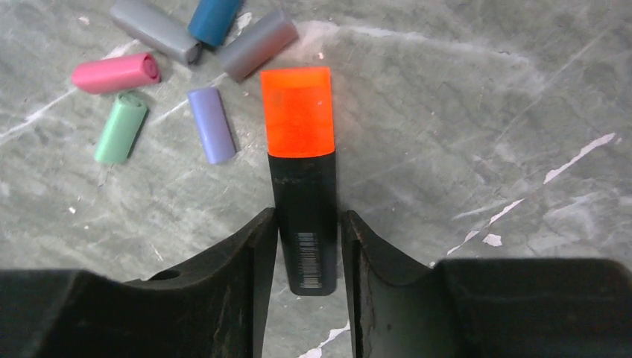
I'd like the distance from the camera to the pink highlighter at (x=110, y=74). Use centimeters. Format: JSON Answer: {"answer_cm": 13}
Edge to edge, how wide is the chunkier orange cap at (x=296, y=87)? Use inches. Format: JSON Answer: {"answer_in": 1}
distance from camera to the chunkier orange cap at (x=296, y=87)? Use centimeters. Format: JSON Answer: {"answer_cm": 11}
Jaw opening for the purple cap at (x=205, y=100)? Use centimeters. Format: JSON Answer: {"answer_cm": 1}
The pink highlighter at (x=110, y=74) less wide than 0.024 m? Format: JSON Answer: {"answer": true}
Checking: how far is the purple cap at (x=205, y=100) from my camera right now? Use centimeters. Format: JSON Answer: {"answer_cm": 13}
